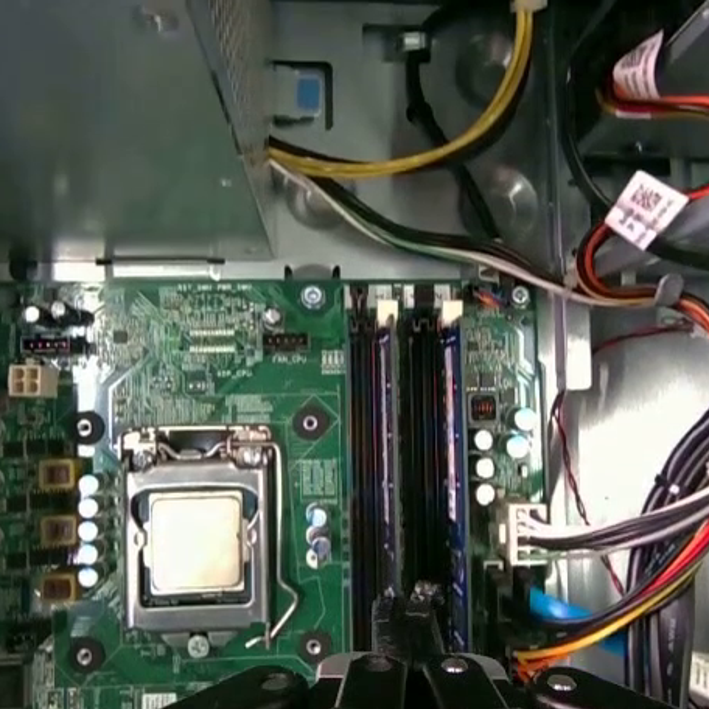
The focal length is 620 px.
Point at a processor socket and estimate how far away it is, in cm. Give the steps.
Position in the image: (195, 537)
Edges: (193, 491), (196, 592)
Apparent size = √((196 − 193)² + (592 − 491)²) = 101 px
Real size ≈ 3.3 cm
Distance from the camera = focal length × real size / apparent size = 620 × 3.3 / 101 = 20.3 cm
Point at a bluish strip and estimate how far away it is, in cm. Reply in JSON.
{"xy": [450, 468], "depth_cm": 19.8}
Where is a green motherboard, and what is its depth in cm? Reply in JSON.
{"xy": [324, 333], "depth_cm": 21.4}
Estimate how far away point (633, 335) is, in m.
0.233
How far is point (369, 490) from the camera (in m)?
0.209
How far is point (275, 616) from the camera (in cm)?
20.6
